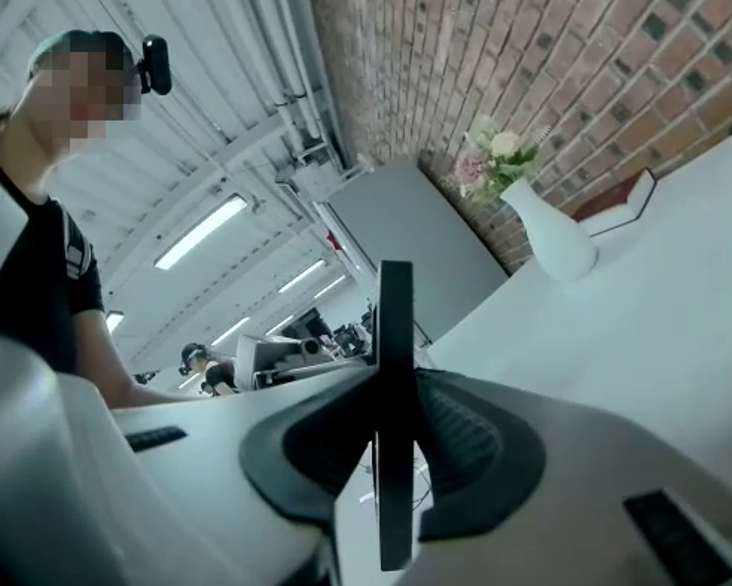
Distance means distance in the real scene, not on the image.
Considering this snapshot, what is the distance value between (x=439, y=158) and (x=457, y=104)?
333mm

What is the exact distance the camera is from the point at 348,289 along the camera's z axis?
4.536m

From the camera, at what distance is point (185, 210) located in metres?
2.056

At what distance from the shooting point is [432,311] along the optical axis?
0.971 metres

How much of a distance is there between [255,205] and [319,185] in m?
0.833

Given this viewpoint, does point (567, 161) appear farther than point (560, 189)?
No

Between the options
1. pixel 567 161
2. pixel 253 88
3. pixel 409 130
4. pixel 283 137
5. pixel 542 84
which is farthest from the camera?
pixel 283 137

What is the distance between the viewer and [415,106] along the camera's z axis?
0.770m

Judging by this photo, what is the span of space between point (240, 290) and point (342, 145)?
345.3 cm

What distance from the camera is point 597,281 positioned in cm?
24.1

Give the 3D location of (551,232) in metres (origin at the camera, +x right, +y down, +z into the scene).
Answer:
(0.309, -0.091, 0.290)

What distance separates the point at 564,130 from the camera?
33.9 cm

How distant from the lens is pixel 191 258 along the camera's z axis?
2848mm

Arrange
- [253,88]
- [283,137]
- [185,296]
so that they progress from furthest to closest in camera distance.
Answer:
1. [185,296]
2. [283,137]
3. [253,88]

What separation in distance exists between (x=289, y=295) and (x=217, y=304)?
4.757ft

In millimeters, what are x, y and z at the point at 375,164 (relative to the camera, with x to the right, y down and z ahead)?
(62, -1039, 1619)

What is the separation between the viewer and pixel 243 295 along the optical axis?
4374mm

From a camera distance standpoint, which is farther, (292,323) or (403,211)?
(292,323)

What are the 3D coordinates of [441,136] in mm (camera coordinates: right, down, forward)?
(320, -678, 785)

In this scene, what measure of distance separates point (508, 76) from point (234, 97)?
81.24 inches

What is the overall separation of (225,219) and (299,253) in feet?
7.568

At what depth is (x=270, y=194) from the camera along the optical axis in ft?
8.963
